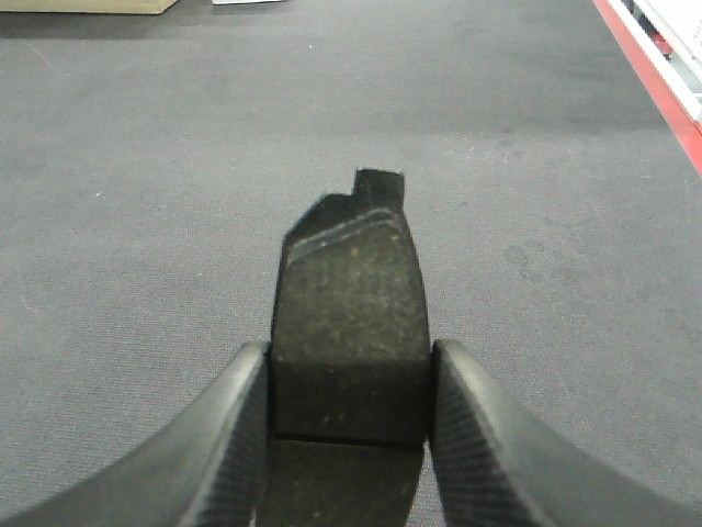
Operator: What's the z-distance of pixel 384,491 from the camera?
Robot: 12.2 centimeters, roughly.
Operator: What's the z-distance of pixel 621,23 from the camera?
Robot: 84.7 centimeters, roughly.
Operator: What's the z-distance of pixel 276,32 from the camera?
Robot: 88.6 centimeters, roughly.
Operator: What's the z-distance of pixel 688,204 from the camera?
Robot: 50.4 centimeters, roughly.
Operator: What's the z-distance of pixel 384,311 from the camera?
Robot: 11.6 centimeters, roughly.
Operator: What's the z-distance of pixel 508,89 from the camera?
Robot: 69.8 centimeters, roughly.
